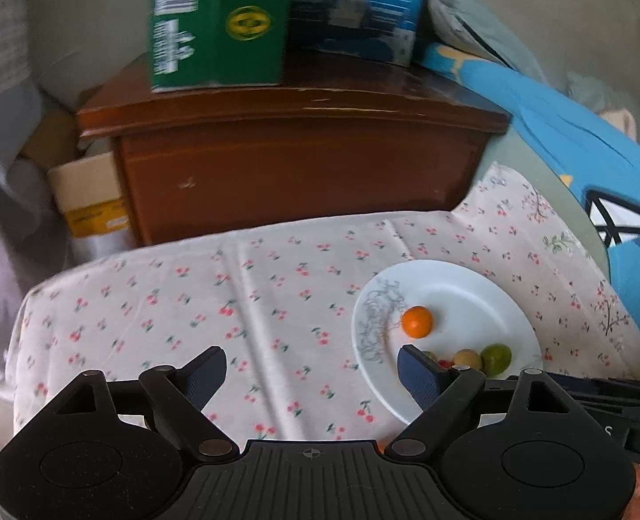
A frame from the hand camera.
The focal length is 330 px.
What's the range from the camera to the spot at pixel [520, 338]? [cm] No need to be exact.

30 centimetres

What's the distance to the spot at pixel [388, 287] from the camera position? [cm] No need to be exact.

32 centimetres

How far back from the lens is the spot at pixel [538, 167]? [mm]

339 millimetres

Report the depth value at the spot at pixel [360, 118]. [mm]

306 millimetres

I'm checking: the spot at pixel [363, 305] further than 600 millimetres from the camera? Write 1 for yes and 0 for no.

0

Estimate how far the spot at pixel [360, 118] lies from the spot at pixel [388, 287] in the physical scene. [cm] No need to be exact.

17 centimetres

